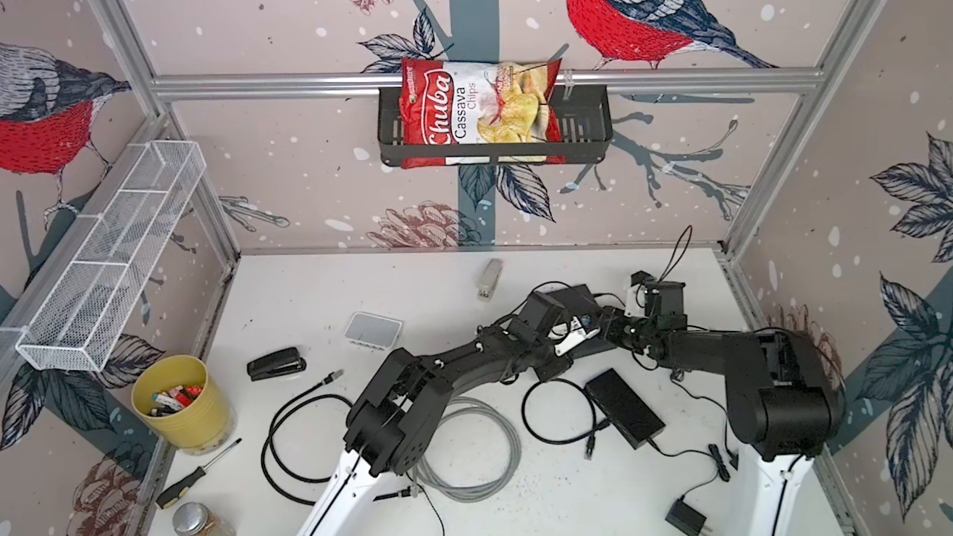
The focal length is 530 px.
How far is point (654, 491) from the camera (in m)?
0.873
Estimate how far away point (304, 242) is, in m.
1.266
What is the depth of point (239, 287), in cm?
118.0
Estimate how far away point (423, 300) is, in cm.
113.8
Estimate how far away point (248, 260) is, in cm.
123.7
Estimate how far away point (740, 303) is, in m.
1.154
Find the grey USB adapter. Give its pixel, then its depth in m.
(491, 271), 1.147 m
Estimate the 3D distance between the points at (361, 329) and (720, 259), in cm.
85.8
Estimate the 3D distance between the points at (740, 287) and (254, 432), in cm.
108.3
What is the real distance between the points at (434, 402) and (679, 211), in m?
0.865
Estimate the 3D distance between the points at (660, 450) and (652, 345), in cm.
20.9
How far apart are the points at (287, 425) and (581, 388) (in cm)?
55.1
